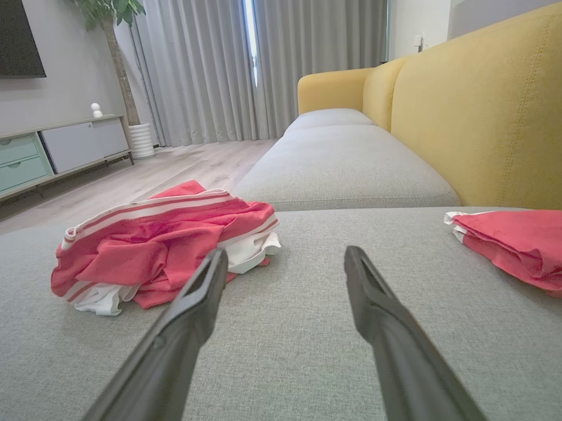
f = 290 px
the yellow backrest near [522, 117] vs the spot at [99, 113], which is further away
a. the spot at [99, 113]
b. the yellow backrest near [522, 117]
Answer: a.
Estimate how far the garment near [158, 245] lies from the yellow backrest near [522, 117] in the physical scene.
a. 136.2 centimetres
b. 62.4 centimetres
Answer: b.
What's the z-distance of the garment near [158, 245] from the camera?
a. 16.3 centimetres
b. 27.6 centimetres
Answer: b.
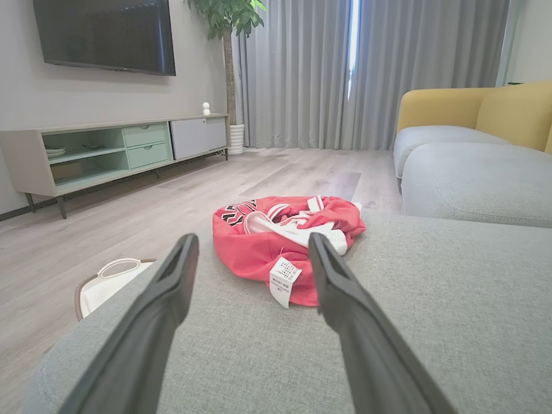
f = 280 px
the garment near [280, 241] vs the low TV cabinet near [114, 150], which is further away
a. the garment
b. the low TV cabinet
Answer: b.
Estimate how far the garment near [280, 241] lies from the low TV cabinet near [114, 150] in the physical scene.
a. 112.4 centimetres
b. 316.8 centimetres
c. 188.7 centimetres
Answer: c.
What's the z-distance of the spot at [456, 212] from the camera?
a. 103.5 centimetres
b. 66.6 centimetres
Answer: b.
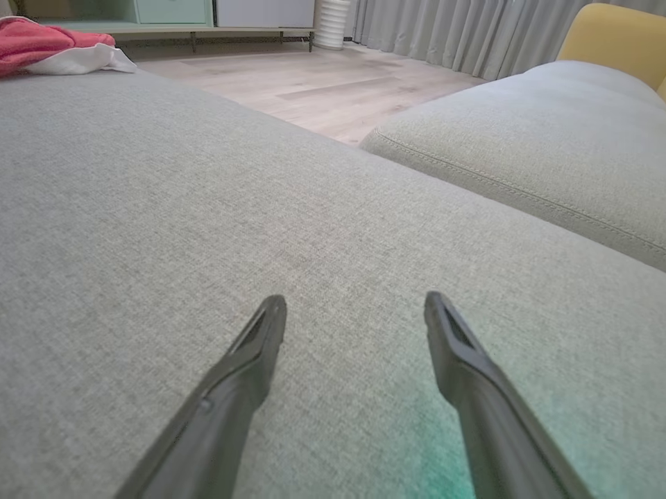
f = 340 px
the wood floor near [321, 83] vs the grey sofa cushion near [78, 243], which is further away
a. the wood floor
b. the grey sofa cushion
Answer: a.
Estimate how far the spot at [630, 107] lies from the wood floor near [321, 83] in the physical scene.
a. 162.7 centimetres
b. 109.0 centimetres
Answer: a.
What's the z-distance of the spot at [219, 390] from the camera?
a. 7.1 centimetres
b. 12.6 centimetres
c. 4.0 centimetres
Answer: a.
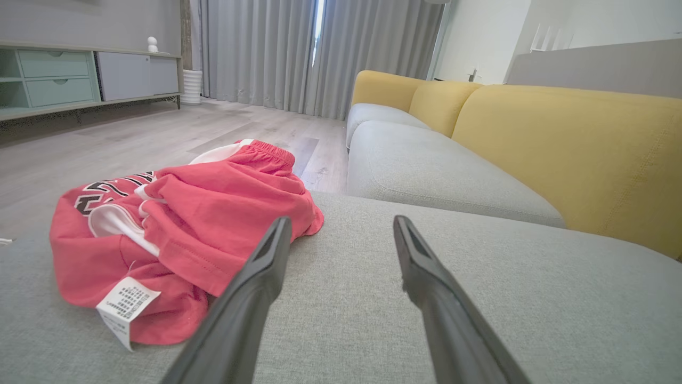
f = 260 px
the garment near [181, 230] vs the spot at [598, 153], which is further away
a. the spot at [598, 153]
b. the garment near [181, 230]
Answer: a.
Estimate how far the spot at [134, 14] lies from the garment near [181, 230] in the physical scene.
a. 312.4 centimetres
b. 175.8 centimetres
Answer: a.
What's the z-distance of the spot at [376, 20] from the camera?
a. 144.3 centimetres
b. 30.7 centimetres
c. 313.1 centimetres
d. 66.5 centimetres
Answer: c.
